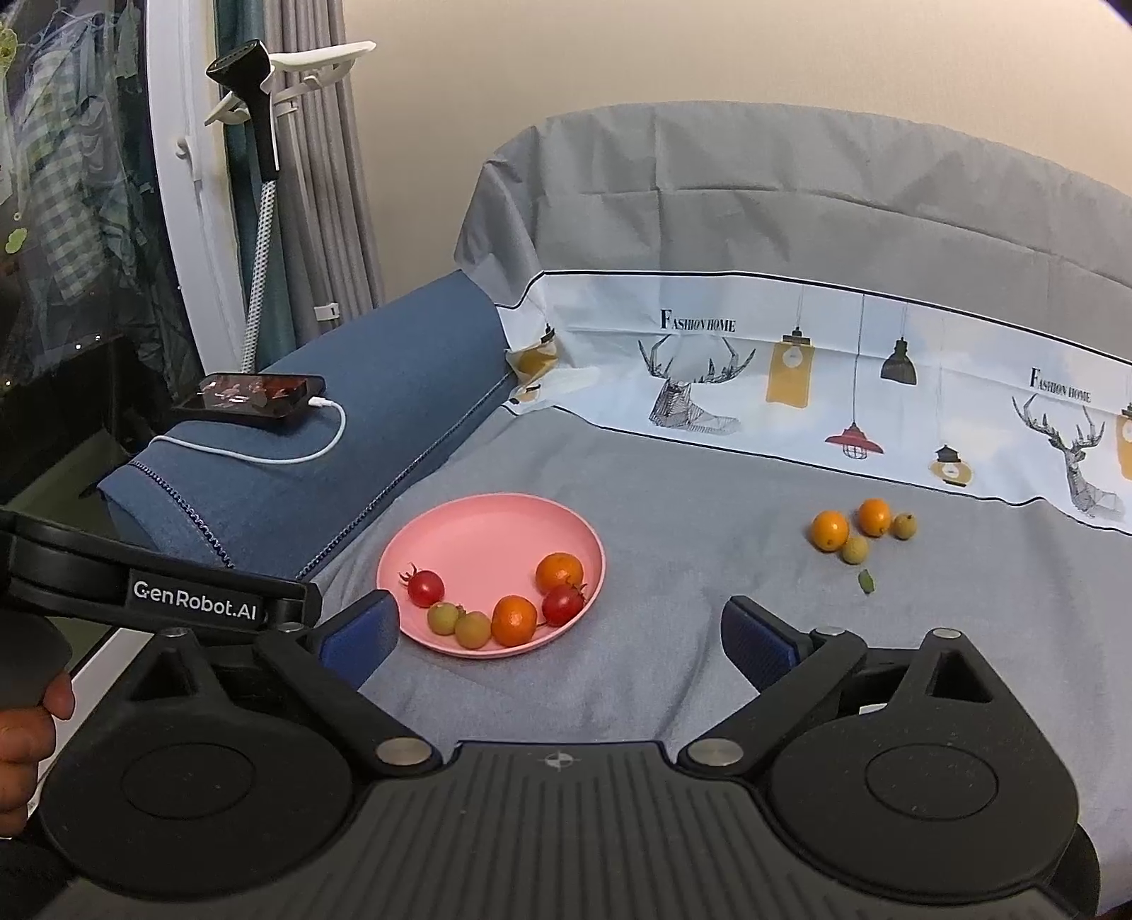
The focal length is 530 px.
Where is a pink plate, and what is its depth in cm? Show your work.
Location: (485, 544)
Endpoints: (376, 575), (603, 575)
Size in the image = 603 - 376 = 227 px
Actual size ≈ 19.7 cm
Depth = focal length × actual size / size in the image = 530 × 19.7 / 227 = 46.0 cm
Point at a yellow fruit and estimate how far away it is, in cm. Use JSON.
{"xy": [905, 525], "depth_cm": 45.2}
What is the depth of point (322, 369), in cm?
50.9
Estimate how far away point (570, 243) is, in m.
0.735
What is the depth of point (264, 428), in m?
0.409
